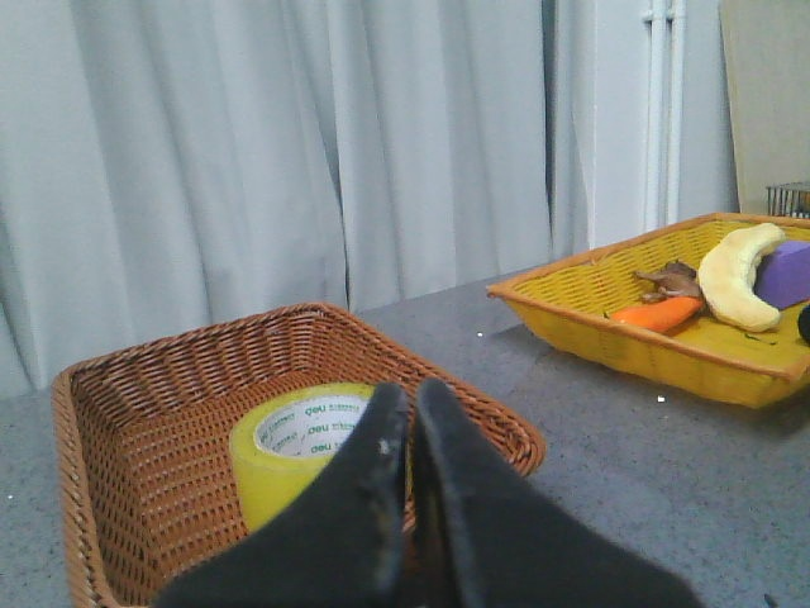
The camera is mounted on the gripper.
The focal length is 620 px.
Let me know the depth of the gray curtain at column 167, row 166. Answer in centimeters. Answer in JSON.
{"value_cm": 65.0}
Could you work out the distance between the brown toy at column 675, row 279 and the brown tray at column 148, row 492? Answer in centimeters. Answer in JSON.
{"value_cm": 55.8}
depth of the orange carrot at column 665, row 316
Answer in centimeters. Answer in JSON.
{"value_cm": 59.3}
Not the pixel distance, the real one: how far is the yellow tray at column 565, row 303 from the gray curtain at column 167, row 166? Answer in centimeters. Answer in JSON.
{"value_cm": 43.8}
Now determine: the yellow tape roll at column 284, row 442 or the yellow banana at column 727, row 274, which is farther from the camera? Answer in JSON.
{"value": "yellow banana"}
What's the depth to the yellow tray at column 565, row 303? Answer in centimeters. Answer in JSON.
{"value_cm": 65.8}
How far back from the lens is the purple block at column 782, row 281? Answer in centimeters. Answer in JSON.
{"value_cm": 64.5}
